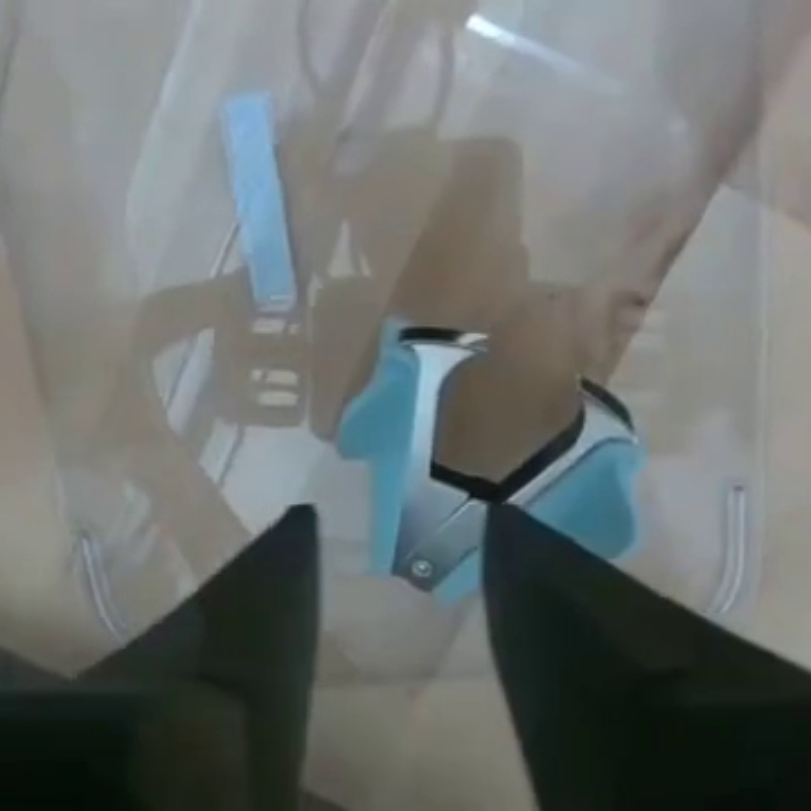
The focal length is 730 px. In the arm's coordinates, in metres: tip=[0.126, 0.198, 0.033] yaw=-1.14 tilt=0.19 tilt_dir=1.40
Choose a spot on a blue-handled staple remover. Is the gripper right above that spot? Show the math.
Blue-handled staple remover: pixel (571, 485)
Spot straight below the gripper: (414, 511)
Offset right in the image ≈ 0.025 m
Offset up in the image ≈ 0.003 m
Image right, in the arm's axes = (cos(yaw), sin(yaw)) = (cos(-1.14), sin(-1.14)) = (0.418, -0.909)
Image up, in the arm's axes = (-sin(yaw), cos(yaw)) = (0.909, 0.418)
Move = offset right * image right + offset up * image up = 0.025 * (0.418, -0.909) + 0.003 * (0.909, 0.418) = (0.013, -0.021) m
Goal = tip + move = (0.126, 0.198) + (0.013, -0.021) = (0.139, 0.177) m
Length of the move = sqrt(0.013^2 + (-0.021)^2) = 0.025 m
Lined up (within 0.02 m)? 0.025 >= 0.02, so no
